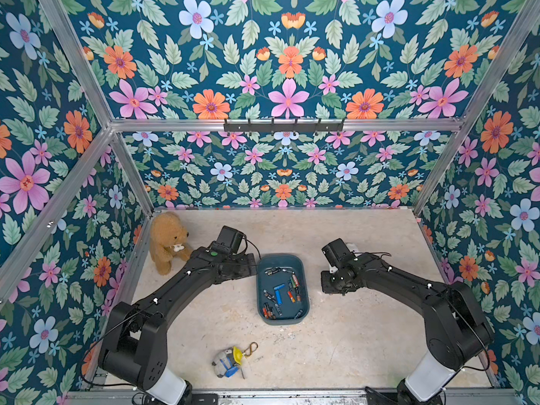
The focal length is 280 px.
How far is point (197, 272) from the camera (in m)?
0.58
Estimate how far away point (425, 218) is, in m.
1.22
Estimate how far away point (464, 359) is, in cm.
46.7
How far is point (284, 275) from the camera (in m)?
1.01
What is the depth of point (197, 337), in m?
0.88
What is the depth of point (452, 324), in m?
0.47
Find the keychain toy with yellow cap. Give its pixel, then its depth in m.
(227, 363), 0.787 m
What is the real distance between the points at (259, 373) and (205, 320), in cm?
24.3
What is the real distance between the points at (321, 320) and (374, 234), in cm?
44.6
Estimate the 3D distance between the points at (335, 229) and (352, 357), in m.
0.51
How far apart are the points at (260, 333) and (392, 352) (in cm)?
40.6
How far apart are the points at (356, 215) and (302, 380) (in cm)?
71.4
